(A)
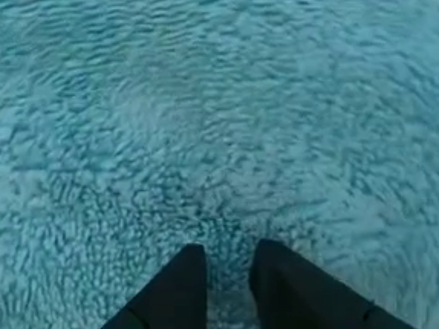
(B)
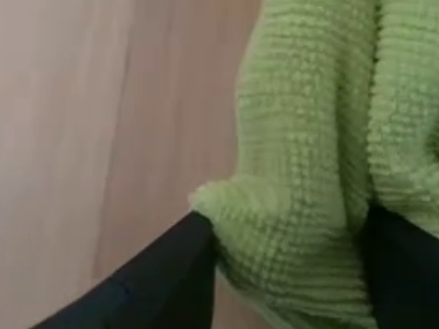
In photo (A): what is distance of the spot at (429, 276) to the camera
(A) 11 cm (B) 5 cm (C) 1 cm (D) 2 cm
A
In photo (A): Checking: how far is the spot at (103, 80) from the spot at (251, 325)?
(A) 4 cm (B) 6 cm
B
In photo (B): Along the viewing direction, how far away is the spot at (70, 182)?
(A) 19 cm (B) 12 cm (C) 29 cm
B
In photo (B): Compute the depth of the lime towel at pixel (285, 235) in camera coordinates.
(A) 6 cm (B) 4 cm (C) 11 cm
C
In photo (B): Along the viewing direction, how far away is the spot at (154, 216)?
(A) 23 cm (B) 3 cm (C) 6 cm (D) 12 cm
D
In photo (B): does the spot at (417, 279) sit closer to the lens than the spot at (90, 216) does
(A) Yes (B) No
A
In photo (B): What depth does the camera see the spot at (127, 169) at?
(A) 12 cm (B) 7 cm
A
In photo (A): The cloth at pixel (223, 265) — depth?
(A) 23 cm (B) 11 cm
B
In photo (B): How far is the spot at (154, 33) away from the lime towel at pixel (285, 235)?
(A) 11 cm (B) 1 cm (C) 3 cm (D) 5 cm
D
